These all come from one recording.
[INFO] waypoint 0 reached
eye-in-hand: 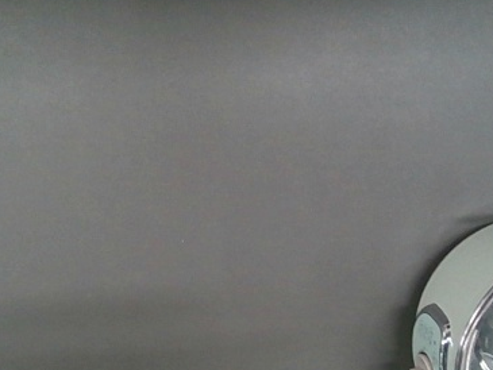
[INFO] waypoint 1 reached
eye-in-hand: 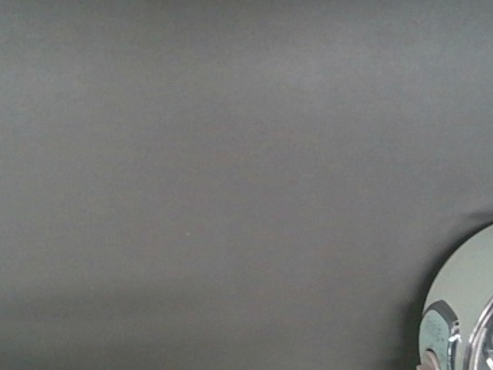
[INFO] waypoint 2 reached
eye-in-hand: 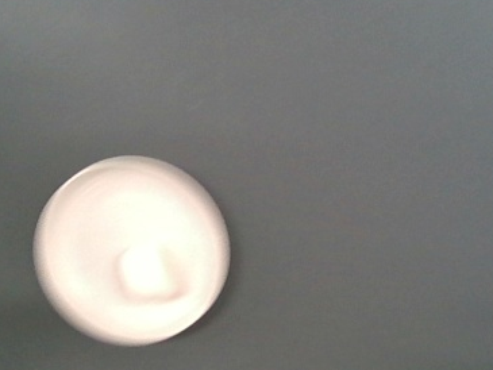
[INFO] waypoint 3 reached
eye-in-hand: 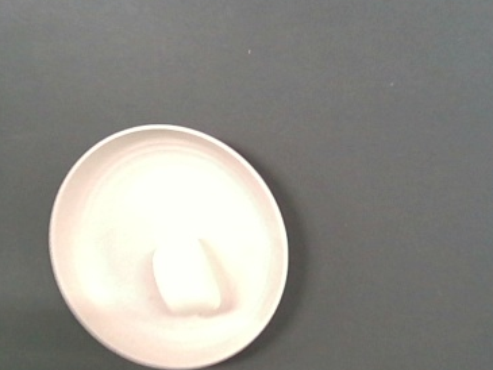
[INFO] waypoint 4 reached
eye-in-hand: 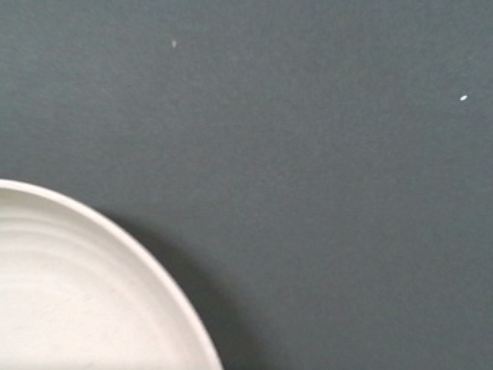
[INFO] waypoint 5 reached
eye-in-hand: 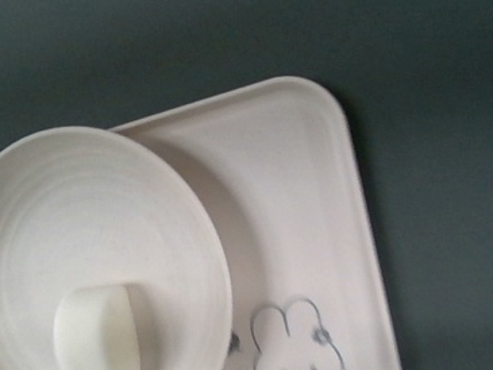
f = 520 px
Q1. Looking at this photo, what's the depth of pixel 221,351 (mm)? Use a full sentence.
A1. By my estimate, pixel 221,351 is 296 millimetres from the camera.

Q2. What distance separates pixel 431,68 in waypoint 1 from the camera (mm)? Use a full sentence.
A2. Seen from the camera, pixel 431,68 in waypoint 1 lies at a depth of 549 millimetres.

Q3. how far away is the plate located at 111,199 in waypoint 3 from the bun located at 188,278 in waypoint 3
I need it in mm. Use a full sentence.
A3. The distance of the bun located at 188,278 in waypoint 3 from the plate located at 111,199 in waypoint 3 is about 89 millimetres.

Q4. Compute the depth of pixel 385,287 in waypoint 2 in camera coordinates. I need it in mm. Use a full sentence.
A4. Pixel 385,287 in waypoint 2 has a depth from the camera of 558 millimetres.

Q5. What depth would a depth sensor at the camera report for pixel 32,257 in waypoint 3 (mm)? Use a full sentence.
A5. In camera coordinates, pixel 32,257 in waypoint 3 has a depth of 455 millimetres.

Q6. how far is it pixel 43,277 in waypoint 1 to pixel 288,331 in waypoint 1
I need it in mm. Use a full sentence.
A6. The direct distance between pixel 43,277 in waypoint 1 and pixel 288,331 in waypoint 1 works out to 280 millimetres.

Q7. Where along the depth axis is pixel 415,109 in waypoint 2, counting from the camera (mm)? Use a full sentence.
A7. By my estimate, pixel 415,109 in waypoint 2 is 534 millimetres from the camera.

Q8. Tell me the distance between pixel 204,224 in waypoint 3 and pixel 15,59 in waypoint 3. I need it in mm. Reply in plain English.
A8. Straight-line distance, pixel 204,224 in waypoint 3 to pixel 15,59 in waypoint 3: 209 millimetres.

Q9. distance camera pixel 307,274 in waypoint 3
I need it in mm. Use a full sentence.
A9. The depth at pixel 307,274 in waypoint 3 is 415 millimetres.

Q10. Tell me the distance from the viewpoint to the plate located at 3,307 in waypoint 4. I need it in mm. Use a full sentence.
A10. The estimated depth of the plate located at 3,307 in waypoint 4 from the camera is 198 millimetres.

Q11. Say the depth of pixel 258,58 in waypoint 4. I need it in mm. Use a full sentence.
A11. Pixel 258,58 in waypoint 4 appears at a camera distance of 201 millimetres.

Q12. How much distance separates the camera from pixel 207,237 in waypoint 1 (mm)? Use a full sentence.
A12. Pixel 207,237 in waypoint 1 sits 566 millimetres from the camera.

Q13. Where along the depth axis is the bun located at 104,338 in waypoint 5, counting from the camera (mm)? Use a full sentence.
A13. Measured from the camera, the bun located at 104,338 in waypoint 5 is 295 millimetres away.

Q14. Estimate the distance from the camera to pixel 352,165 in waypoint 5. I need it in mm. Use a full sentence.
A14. The z-distance from the camera to pixel 352,165 in waypoint 5 is 283 millimetres.

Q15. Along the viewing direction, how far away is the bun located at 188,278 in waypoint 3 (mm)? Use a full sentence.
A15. The camera sees the bun located at 188,278 in waypoint 3 at a depth of 414 millimetres.

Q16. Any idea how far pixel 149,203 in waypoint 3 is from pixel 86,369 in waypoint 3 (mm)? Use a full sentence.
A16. Between pixel 149,203 in waypoint 3 and pixel 86,369 in waypoint 3, the distance is 171 millimetres.

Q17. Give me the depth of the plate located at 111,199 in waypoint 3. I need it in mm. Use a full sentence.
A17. Relative to the camera, the plate located at 111,199 in waypoint 3 sits at a depth of 421 millimetres.

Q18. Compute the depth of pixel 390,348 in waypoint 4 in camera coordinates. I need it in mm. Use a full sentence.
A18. The depth at pixel 390,348 in waypoint 4 is 183 millimetres.

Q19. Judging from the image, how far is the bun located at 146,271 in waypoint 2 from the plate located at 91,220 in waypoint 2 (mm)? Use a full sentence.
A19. The vector from the bun located at 146,271 in waypoint 2 to the plate located at 91,220 in waypoint 2 has a length of 80 millimetres.

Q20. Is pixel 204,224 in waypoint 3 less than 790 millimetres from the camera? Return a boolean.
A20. True

